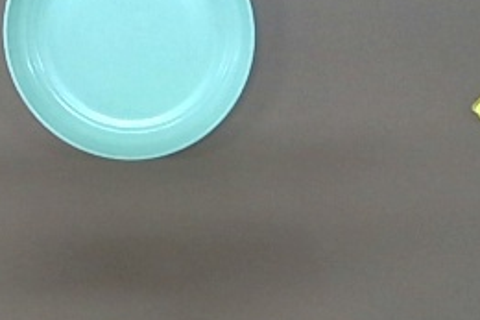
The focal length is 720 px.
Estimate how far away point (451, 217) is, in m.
0.619
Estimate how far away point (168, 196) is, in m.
0.618
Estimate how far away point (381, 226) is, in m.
0.621
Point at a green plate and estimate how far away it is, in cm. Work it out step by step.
Pixel: (132, 32)
Endpoints: (2, 34), (255, 34)
Span in pixels = 255 - 2 = 253 px
Physical span ~ 19.9 cm
Distance from the camera = focal length * physical span / span in pixels = 720 * 19.9 / 253 = 56.6 cm
